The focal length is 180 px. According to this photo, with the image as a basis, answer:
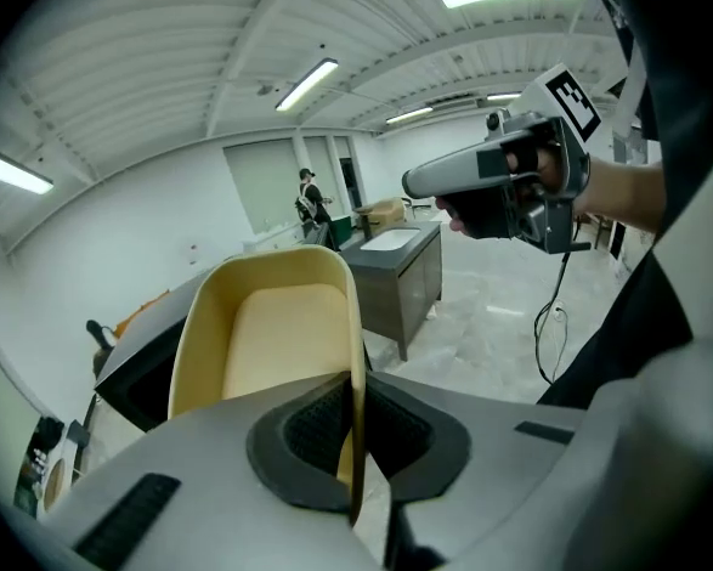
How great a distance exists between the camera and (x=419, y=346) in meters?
1.31

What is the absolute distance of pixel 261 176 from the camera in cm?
311.0

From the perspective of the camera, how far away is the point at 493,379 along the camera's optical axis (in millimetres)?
931

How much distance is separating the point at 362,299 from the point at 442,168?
1.06 meters

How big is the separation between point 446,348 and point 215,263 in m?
3.57

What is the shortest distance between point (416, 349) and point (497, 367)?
0.58 meters

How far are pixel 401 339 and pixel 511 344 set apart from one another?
833mm

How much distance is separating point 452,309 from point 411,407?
1.71 m

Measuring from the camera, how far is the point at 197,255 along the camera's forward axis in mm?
2474

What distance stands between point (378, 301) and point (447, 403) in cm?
101.7

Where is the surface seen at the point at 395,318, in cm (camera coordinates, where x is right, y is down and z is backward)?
(23.0, 19.8, -106.2)

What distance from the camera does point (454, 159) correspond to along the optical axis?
4.26 inches

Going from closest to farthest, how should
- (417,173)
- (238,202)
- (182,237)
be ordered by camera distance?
(417,173) < (182,237) < (238,202)

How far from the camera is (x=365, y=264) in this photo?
0.99 m

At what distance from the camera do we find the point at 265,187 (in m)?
3.21

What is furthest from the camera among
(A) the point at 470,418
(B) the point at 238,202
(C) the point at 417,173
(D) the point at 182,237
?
(B) the point at 238,202

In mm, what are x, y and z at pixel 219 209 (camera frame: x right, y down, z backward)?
(-2411, -1337, -2625)

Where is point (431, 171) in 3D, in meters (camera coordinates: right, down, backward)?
(0.057, -0.086, -0.120)

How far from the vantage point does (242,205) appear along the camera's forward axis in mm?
2942

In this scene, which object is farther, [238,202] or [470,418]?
[238,202]

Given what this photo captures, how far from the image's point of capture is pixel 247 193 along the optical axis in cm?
297.3

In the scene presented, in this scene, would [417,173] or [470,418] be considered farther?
[417,173]

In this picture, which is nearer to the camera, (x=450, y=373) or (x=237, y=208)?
(x=450, y=373)
